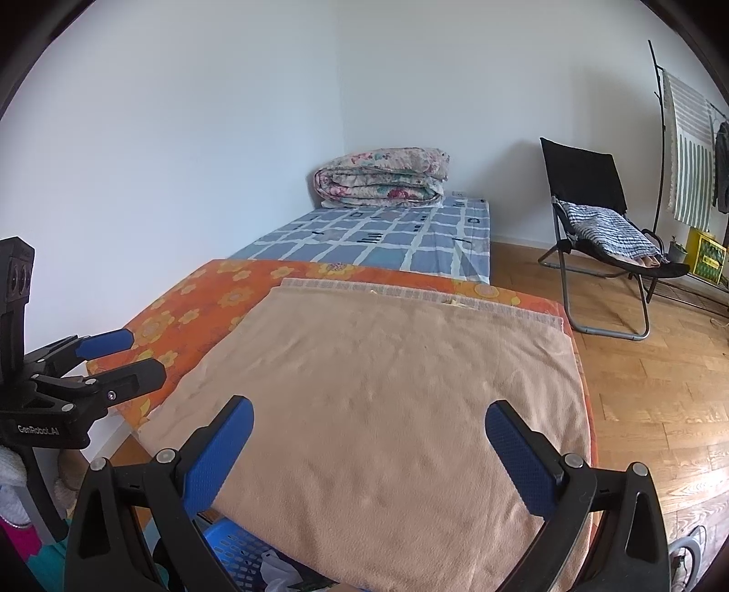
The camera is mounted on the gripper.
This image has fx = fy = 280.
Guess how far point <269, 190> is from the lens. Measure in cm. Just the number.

122.4

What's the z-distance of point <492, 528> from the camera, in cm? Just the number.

22.0

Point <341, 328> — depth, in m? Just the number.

0.521

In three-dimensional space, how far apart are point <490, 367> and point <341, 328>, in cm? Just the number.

27.2

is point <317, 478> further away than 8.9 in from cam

yes

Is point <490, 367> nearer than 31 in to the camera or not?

yes

